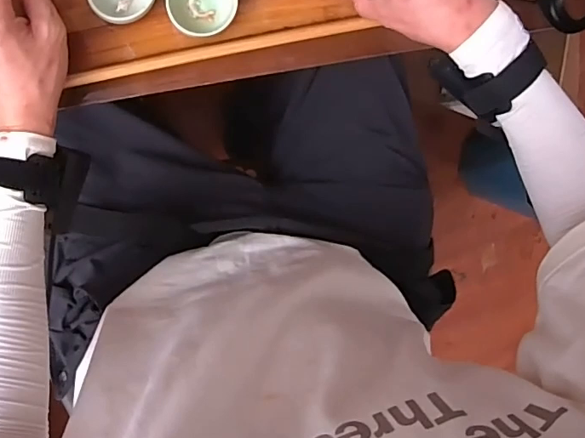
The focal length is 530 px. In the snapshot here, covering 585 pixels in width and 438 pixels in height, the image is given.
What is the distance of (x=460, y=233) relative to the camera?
124.5 cm

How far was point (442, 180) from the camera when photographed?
1.202 m

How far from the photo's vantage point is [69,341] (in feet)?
1.732

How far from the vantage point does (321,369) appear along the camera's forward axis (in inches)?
12.62

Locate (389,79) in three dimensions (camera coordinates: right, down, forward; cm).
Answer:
(11.3, -15.7, 58.0)

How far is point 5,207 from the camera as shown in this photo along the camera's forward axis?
31.4 cm

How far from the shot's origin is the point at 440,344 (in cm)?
134.4

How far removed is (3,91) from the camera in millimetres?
319

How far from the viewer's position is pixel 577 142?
1.168 feet

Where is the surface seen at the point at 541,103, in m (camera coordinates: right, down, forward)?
(0.186, -0.078, 0.352)

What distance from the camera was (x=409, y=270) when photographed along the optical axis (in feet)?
1.819

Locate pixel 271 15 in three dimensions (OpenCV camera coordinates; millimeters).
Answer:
(-16, -174, 425)
